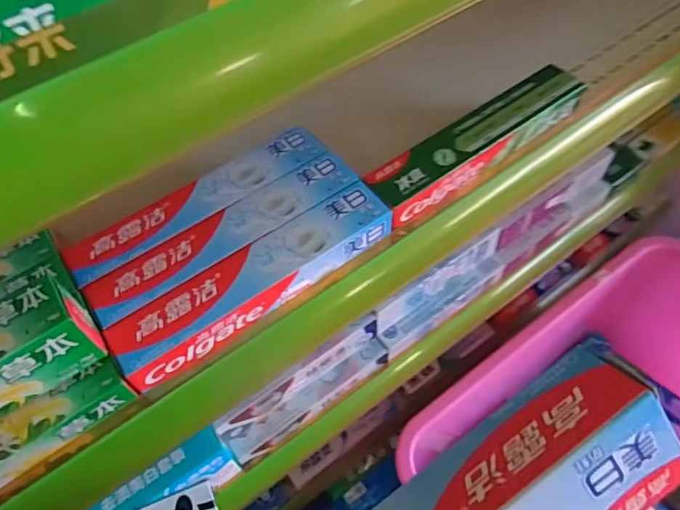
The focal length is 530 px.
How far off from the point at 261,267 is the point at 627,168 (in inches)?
24.44

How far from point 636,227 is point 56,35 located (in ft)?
3.692

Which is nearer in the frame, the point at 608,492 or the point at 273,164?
the point at 608,492

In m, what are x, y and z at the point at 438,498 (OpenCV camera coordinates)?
(0.037, 0.093, 0.203)

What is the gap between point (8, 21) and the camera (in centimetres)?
14.8

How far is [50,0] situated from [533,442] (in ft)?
0.706

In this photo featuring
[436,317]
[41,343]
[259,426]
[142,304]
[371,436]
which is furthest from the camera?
[371,436]

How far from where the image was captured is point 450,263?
0.623 metres

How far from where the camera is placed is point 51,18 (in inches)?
6.10

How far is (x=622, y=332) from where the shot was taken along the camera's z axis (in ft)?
2.905

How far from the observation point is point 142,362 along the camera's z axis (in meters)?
0.322

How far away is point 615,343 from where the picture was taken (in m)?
0.905

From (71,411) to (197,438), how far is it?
0.222 m

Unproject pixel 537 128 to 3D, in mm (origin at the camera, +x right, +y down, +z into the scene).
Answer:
(162, -104, 437)

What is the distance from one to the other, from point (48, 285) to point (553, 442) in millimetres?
271

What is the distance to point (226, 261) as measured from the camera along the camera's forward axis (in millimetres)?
361

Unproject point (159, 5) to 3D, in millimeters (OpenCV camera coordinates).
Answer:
(-58, -81, 172)

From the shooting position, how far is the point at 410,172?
39.5 centimetres

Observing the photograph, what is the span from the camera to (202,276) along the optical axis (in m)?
0.355

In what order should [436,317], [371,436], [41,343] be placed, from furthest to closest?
[371,436]
[436,317]
[41,343]

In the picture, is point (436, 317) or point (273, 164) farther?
point (436, 317)

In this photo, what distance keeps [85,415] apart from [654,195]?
109.8 cm

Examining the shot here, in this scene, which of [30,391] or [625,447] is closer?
[625,447]
